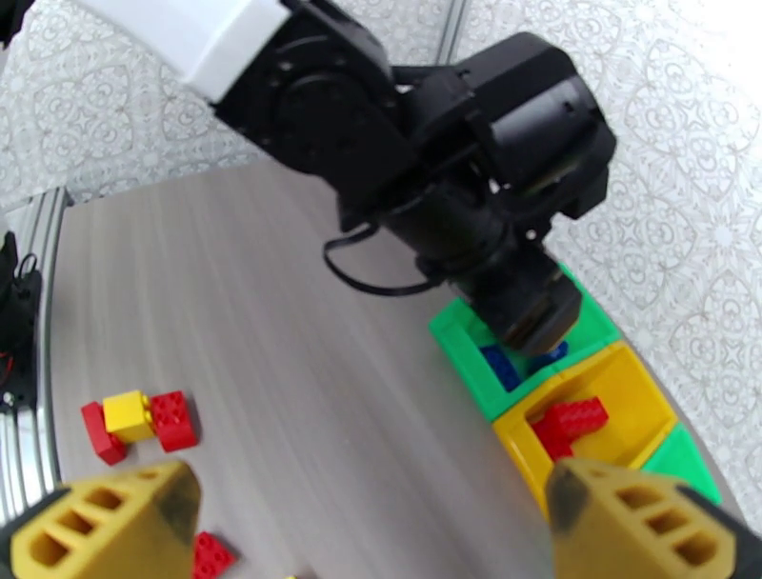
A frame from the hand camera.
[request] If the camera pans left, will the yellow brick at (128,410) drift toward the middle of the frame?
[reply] Yes
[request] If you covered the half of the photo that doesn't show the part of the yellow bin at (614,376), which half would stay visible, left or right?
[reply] Right
